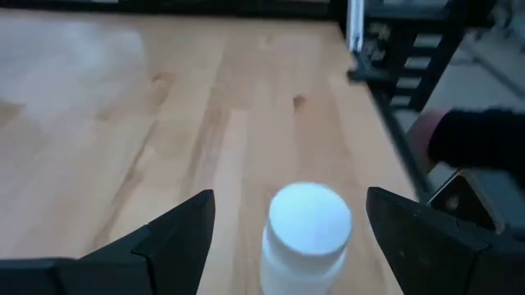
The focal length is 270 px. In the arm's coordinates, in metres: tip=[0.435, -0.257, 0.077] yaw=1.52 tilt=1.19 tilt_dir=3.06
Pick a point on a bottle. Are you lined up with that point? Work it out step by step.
Bottle: at (308, 238)
Spot straight below the gripper: (286, 208)
Gap right in the image ≈ 0.008 m
Gap up in the image ≈ -0.014 m
Image right, in the arm's axes = (cos(yaw), sin(yaw)) = (cos(1.52), sin(1.52)) = (0.051, 0.999)
Image up, in the arm's axes = (-sin(yaw), cos(yaw)) = (-0.999, 0.051)
Move = gap right × image right + gap up × image up = 0.008 × (0.051, 0.999) + (-0.014) × (-0.999, 0.051) = (0.014, 0.007) m
Target = tip + move = (0.435, -0.257) + (0.014, 0.007) = (0.449, -0.250) m
Distance to move = √(0.014² + 0.007²) = 0.016 m
Lined up (within 0.02 m)? 0.016 < 0.02, so yes
